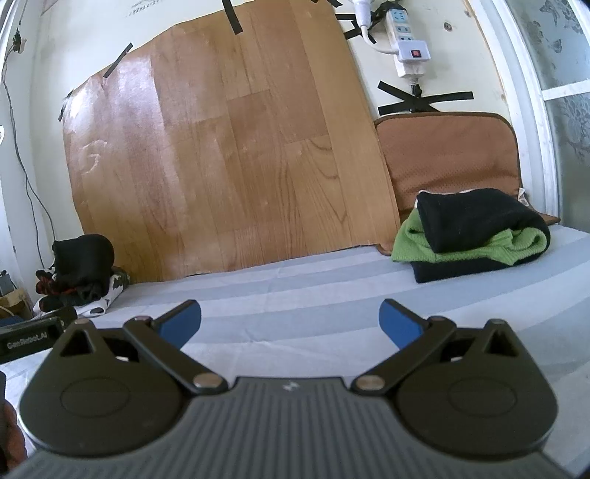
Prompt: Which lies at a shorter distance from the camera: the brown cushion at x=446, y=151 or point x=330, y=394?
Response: point x=330, y=394

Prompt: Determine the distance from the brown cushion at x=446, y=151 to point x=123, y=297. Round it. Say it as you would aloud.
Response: seventy-two centimetres

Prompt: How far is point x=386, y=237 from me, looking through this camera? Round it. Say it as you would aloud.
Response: fifty centimetres

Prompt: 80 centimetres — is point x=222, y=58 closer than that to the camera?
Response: yes

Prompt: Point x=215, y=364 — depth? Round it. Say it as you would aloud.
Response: twenty-three centimetres

